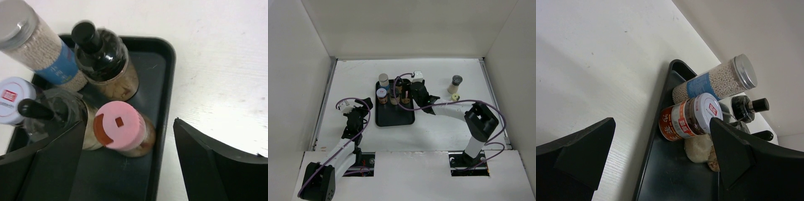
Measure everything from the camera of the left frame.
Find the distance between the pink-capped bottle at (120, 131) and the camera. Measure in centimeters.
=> 17.0
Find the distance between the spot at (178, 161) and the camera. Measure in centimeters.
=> 25.2
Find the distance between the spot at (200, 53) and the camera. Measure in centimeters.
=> 29.3
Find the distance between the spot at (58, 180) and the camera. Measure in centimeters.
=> 9.8
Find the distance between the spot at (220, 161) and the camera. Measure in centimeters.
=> 6.9
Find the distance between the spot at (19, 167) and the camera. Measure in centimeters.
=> 6.6
